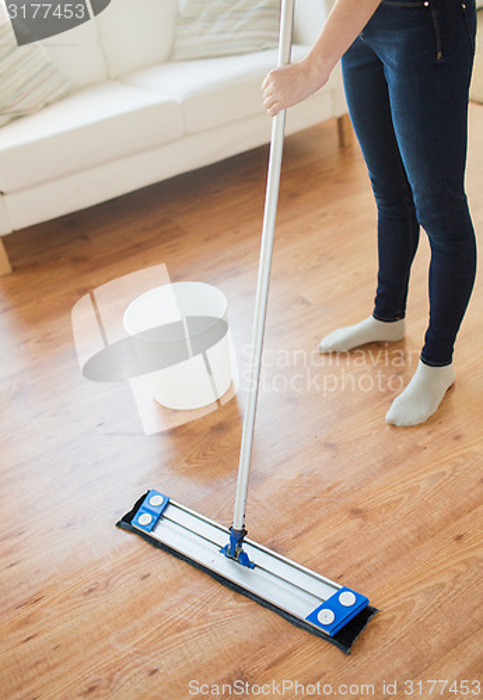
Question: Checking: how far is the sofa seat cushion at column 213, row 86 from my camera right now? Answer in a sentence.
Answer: The camera is separated from the sofa seat cushion at column 213, row 86 by 357 centimetres.

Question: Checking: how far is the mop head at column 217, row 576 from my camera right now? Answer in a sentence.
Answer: The camera is separated from the mop head at column 217, row 576 by 225 centimetres.

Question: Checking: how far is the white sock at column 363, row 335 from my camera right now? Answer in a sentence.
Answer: The camera is separated from the white sock at column 363, row 335 by 279 centimetres.

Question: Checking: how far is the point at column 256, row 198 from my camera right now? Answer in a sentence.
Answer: The camera is separated from the point at column 256, row 198 by 375 centimetres.

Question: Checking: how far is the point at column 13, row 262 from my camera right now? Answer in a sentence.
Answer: The camera is separated from the point at column 13, row 262 by 354 centimetres.

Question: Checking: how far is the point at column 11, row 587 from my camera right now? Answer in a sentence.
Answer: The camera is separated from the point at column 11, row 587 by 231 centimetres.

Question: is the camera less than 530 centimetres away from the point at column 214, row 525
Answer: yes

